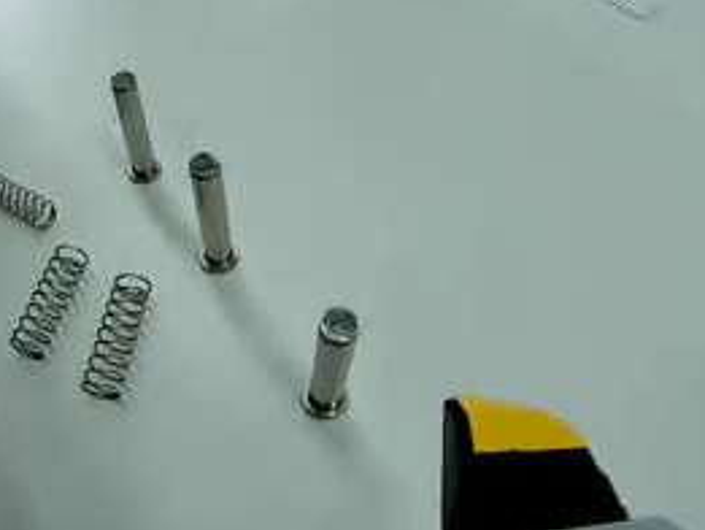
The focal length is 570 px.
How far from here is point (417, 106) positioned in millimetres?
317

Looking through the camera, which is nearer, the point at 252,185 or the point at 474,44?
the point at 252,185

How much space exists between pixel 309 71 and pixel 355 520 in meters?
0.25

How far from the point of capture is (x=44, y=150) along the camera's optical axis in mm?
273

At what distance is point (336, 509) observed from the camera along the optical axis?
18.7cm

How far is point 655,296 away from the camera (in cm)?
25.0

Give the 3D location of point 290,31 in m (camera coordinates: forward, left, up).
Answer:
(0.356, 0.038, 0.155)

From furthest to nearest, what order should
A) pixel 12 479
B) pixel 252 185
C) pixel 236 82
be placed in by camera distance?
pixel 236 82
pixel 252 185
pixel 12 479

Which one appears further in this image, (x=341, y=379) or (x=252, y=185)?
(x=252, y=185)

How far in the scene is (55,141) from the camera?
27.8cm

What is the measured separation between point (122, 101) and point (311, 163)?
0.10 meters

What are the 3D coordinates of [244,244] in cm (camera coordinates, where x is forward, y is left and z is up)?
(25.0, 4.8, 0.9)

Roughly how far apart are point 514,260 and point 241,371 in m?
0.13

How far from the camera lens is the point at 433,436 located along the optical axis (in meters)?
0.21

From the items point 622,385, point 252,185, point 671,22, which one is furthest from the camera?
point 671,22

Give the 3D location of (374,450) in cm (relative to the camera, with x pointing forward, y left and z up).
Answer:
(20.2, -1.0, -6.7)

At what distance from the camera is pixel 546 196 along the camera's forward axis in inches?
11.11

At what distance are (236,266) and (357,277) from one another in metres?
0.05

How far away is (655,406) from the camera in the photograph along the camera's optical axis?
21.7cm

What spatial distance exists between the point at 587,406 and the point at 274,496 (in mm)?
125

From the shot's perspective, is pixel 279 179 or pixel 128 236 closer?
pixel 128 236

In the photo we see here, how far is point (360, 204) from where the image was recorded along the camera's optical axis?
10.62 inches

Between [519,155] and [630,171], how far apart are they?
0.07 metres
